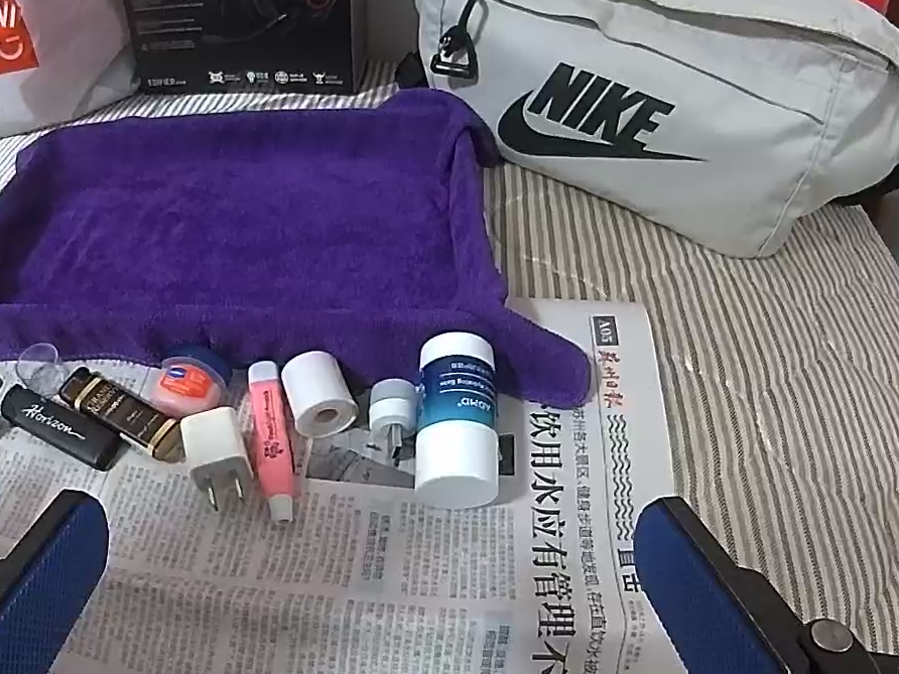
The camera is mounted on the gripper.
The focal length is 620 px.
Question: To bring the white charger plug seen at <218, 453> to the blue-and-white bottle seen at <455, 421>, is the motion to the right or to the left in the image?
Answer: right

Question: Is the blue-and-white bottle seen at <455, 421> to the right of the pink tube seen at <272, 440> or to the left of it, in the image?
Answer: right

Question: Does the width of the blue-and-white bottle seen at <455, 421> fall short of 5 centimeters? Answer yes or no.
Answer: Yes.

